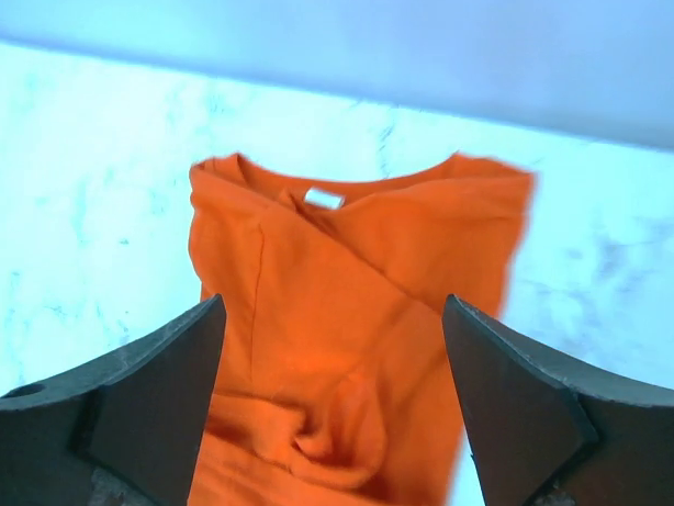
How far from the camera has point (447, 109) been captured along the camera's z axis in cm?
33.8

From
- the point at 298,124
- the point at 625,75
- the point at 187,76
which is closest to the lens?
the point at 625,75

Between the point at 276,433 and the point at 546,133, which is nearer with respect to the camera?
the point at 276,433

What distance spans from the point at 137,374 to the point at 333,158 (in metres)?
0.278

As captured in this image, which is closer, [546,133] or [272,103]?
[546,133]

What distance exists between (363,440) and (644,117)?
277mm

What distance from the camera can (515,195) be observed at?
0.951 ft

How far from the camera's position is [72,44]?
1.434 ft

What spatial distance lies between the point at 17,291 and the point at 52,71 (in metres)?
0.233

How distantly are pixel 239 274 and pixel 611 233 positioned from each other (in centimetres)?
25.9

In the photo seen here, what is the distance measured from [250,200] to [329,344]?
0.388ft

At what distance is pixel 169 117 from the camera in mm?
391

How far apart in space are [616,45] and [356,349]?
23.2cm

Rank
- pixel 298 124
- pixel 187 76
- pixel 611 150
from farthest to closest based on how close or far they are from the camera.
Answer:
pixel 187 76
pixel 298 124
pixel 611 150

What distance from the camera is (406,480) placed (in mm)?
257

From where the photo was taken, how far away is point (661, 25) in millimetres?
217

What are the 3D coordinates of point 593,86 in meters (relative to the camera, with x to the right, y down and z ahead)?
(0.163, -0.106, 0.268)

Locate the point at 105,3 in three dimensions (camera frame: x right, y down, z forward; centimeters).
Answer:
(-19.3, -20.8, 35.3)

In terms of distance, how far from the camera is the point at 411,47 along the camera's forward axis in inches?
11.39

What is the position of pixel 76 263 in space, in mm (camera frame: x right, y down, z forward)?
(-226, 10, 370)

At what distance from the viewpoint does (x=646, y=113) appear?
276mm

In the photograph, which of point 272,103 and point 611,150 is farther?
point 272,103

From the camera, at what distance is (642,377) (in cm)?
25.7
